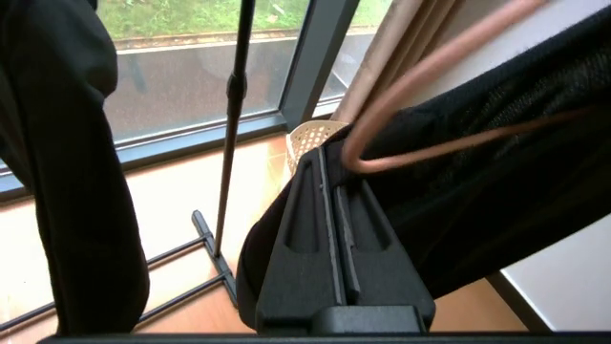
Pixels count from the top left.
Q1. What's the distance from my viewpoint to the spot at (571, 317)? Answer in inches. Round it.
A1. Somewhere near 47 inches.

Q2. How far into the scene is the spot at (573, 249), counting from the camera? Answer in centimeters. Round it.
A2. It's about 110 centimeters away.

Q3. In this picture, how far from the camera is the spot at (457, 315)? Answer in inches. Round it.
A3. 51 inches.

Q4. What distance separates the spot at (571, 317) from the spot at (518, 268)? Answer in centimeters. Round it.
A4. roughly 23 centimeters

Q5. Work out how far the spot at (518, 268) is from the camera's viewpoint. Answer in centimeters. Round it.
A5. Somewhere near 129 centimeters.

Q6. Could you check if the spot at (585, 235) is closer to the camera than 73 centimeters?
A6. No.

